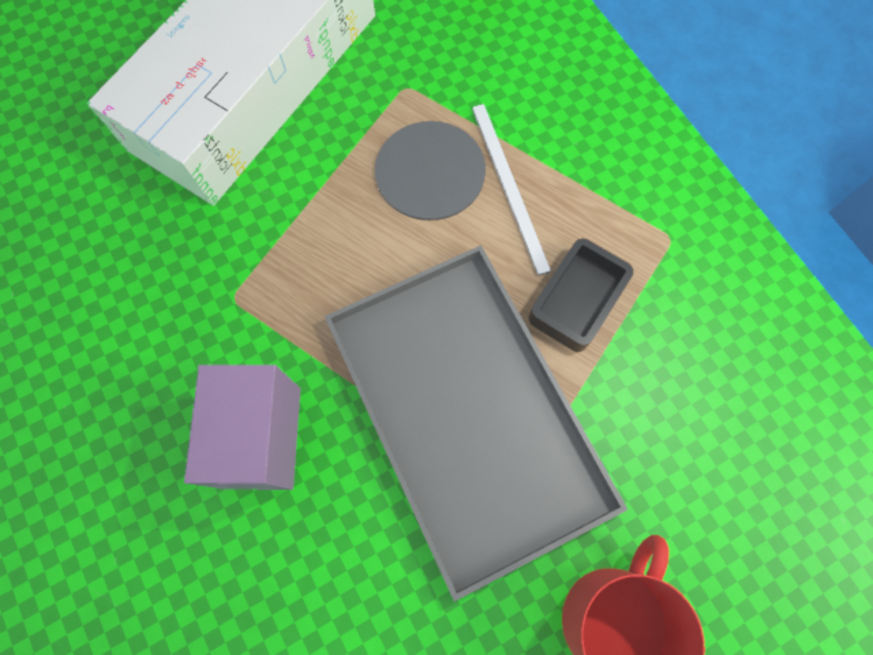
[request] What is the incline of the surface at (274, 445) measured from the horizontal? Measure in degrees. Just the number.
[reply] 89
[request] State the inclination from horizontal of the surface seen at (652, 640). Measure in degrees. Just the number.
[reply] 0
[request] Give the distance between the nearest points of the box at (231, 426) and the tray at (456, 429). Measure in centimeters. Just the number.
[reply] 4
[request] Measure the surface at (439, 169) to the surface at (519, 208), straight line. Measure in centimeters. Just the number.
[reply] 8
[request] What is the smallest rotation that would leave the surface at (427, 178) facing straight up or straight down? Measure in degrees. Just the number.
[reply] 0
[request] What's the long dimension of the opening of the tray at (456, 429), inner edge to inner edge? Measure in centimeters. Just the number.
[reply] 22
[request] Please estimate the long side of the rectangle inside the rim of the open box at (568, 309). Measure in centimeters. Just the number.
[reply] 7
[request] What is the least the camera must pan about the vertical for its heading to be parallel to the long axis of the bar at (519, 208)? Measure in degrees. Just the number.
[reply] 15
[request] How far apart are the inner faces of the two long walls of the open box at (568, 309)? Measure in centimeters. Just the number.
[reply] 4
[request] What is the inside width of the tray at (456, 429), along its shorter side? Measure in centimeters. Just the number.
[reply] 13
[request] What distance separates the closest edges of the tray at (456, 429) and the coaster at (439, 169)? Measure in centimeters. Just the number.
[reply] 4
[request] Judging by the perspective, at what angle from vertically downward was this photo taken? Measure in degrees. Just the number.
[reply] 17
